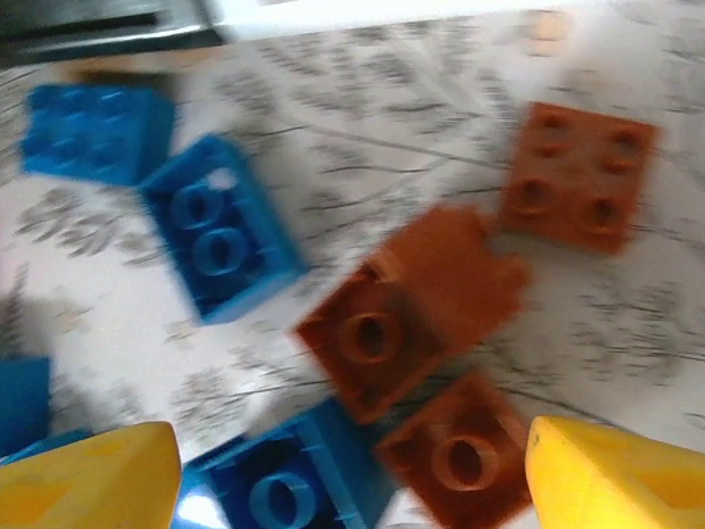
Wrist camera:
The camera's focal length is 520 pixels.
Which is closer to the tips of the gripper's fingers, the orange-brown lego at x=571, y=192 or the orange lego at x=432, y=292?
(a) the orange lego (b) the orange-brown lego

(a) the orange lego

Relative to the gripper, is the blue lego at x=232, y=249 on the right or the left in this photo?
(a) left (b) right

(a) left

Would going 6 inches forward leave the gripper's fingertips short of the blue lego at x=232, y=249?
(a) Yes (b) No

(b) No

